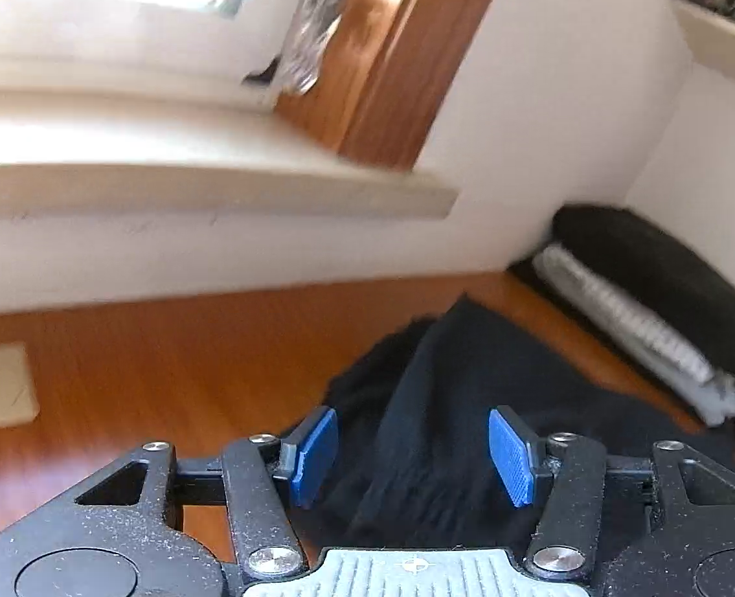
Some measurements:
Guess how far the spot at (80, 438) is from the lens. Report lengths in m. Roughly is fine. 0.21 meters
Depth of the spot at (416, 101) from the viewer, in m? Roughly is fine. 0.35 meters
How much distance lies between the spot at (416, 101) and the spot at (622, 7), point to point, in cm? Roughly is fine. 34 centimeters
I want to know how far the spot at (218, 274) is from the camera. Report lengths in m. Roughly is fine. 0.35 meters
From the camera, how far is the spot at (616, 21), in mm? 448 millimeters
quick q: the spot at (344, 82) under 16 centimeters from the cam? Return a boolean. False
